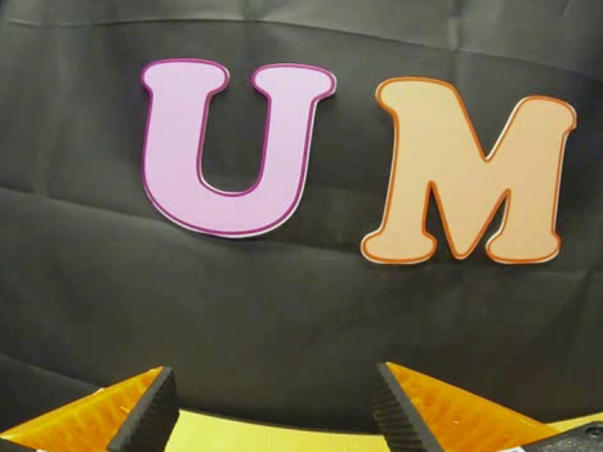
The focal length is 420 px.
- Estimate depth: the point at column 315, row 345.
- 59 centimetres
- What's the camera depth reading for the point at column 81, row 304?
- 58 centimetres
- What's the camera's distance to the point at column 250, row 110?
- 57 centimetres
- What's the range from the camera to the point at column 302, row 350?
- 59 centimetres
- More than 90 centimetres between the camera and the point at column 248, row 101? (Y/N)
- N
- how far away is the point at column 18, row 215 from the camera in this shot
- 57 centimetres
- What distance is there between the point at column 18, row 215 and the point at column 248, row 101?
- 45 centimetres
- What distance is the point at column 206, row 426 from the camera at?
- 54 centimetres
